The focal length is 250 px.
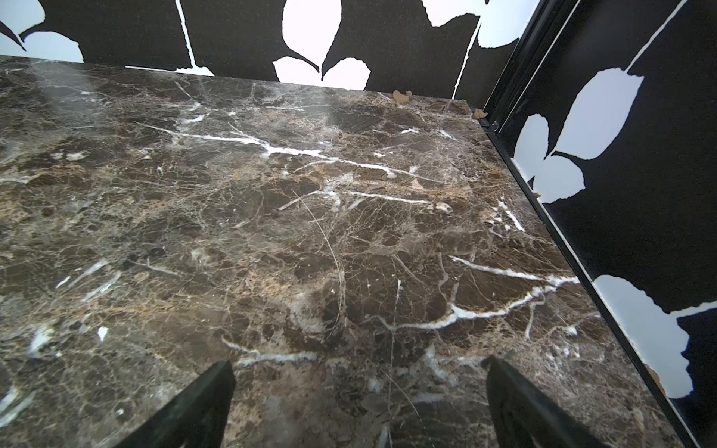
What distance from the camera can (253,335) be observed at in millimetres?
163

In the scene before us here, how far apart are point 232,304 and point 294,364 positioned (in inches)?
2.29

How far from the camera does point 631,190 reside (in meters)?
0.24

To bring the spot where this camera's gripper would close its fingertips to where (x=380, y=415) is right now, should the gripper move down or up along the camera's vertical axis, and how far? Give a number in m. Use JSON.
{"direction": "down", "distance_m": 0.051}

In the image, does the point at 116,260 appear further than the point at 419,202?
No

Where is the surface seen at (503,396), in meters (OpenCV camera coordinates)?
(0.048, 0.050, 0.081)

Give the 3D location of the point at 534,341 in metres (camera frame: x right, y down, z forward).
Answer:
(0.134, 0.077, 0.187)

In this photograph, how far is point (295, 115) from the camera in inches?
12.41

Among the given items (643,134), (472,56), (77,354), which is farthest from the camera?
(472,56)

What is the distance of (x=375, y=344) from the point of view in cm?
17.1

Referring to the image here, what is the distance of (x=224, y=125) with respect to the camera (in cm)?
28.4

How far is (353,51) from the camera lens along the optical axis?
35.5 centimetres

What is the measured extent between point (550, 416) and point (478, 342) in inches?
4.95

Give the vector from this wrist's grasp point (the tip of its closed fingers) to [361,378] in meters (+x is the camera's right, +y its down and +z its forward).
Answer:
(0.004, 0.036, 0.063)

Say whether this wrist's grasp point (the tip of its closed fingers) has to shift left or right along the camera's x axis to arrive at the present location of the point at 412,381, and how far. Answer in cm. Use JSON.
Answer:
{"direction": "right", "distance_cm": 3.6}

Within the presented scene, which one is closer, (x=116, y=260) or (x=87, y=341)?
(x=87, y=341)

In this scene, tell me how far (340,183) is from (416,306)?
0.13m

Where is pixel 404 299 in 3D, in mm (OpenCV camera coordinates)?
(38, 50, 192)

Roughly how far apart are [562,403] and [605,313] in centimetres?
9.8

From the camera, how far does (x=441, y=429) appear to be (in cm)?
14.8

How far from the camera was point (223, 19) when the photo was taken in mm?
321

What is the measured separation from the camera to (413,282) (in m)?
0.20

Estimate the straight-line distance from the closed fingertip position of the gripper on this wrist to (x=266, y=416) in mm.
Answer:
82

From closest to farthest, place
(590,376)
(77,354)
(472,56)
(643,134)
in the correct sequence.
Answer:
(77,354) → (590,376) → (643,134) → (472,56)

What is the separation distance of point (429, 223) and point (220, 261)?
0.18 m

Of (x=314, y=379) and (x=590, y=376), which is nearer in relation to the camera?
(x=314, y=379)

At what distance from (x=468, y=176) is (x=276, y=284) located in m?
0.24
